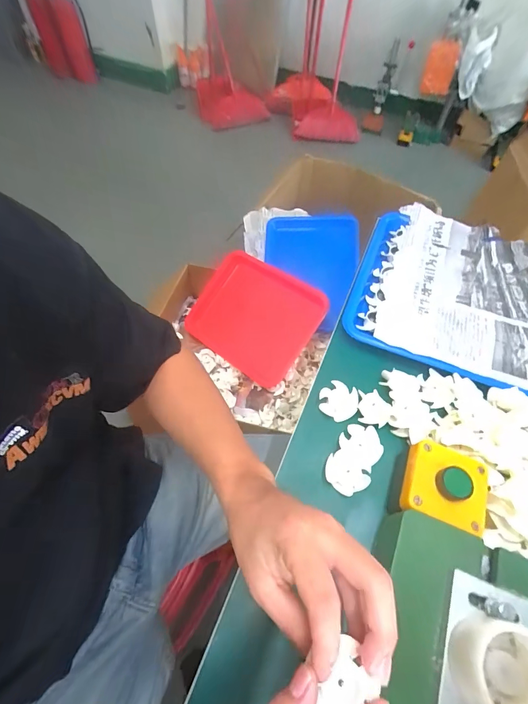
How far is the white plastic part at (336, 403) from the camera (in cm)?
40.6
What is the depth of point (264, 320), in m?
0.93
